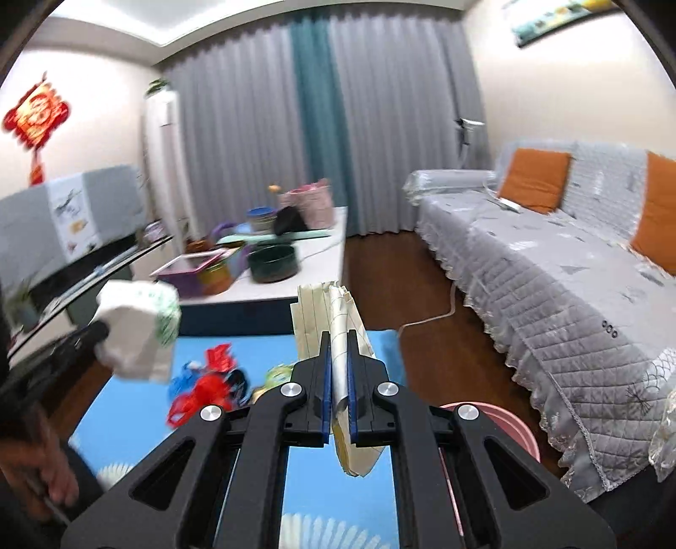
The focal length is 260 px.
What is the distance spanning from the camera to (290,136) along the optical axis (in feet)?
6.772

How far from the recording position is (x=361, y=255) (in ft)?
6.486

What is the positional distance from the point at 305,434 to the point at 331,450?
1.076ft

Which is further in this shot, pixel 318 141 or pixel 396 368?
pixel 318 141

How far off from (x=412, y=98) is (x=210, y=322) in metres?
2.366

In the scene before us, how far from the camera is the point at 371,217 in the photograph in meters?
2.360

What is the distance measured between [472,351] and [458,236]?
1.704 feet

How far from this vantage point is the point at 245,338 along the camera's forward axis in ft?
2.001

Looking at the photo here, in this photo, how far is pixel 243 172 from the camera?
2.203 m

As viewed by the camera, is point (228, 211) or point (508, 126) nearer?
point (508, 126)

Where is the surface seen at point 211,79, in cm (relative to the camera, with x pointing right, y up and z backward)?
(-125.1, 196.1, -177.8)

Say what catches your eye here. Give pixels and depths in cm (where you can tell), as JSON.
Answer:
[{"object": "red plastic bag", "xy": [203, 394], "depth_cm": 35.5}, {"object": "folded yellow paper", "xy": [327, 316]}, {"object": "grey sofa", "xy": [571, 304]}, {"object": "pink bin", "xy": [512, 426], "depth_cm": 31.8}]

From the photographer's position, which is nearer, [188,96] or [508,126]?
[508,126]

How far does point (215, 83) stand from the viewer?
71.09 inches

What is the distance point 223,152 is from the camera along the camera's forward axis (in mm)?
2116

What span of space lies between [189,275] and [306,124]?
1960 mm

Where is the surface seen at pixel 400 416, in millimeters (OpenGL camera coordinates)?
(18, -40, -66)

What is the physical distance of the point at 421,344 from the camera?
0.972 meters
